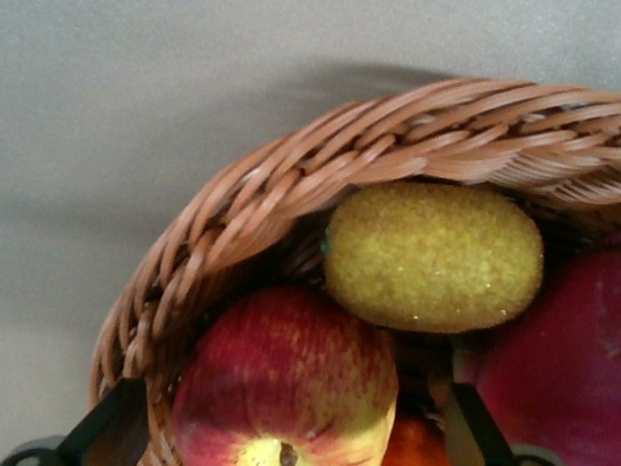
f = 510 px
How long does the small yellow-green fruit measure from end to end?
6.3 centimetres or so.
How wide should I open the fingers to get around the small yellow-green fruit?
Probably around 4.3 centimetres.
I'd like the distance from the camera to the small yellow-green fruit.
It's about 13.8 centimetres away.
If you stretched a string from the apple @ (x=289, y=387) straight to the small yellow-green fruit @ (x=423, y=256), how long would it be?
About 5.2 centimetres.
